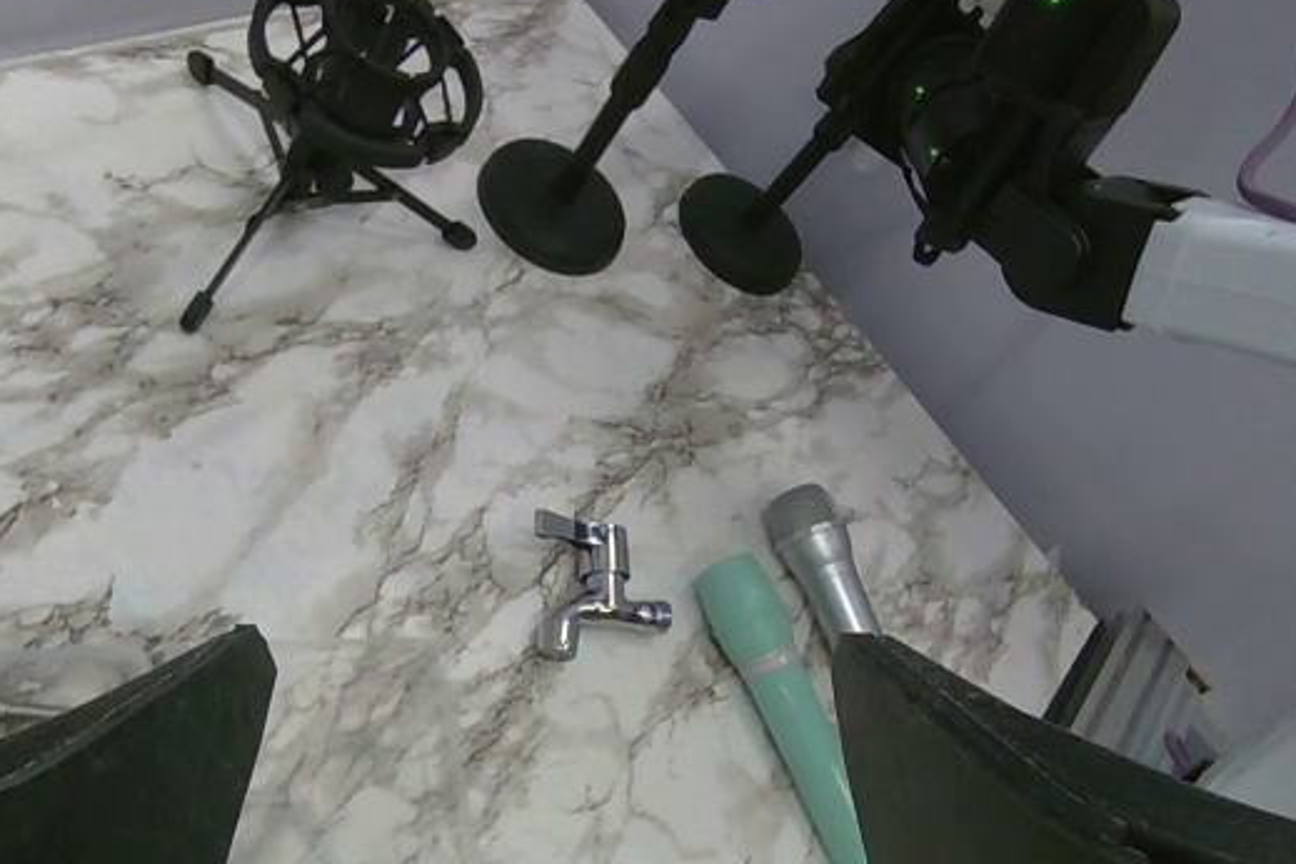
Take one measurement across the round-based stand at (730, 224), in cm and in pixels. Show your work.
Actual size ≈ 10.7 cm
Edge pixels: (692, 186), (789, 283)
Size in the image = √((789 - 692)² + (283 - 186)²) = 137 px
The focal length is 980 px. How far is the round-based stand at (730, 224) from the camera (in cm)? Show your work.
Depth = focal length × actual size / size in the image = 980 × 10.7 / 137 = 76.5 cm
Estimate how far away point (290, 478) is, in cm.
51.0
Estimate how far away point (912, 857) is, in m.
0.113
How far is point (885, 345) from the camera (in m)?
0.845
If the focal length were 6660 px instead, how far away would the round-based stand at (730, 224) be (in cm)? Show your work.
Depth = focal length × actual size / size in the image = 6660 × 10.7 / 137 = 520.2 cm
